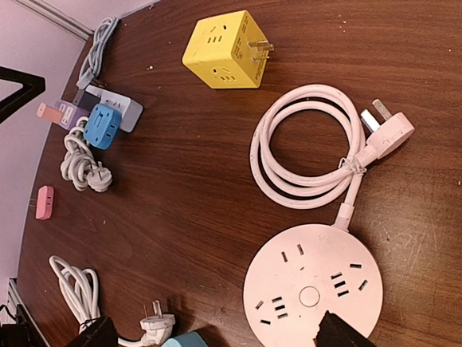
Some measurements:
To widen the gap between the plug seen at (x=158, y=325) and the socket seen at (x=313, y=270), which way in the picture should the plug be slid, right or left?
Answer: left
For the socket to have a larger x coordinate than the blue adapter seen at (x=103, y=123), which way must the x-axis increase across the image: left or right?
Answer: right
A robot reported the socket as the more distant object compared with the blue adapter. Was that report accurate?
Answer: no
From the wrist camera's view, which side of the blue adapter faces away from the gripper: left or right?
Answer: left
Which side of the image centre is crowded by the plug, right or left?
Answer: left
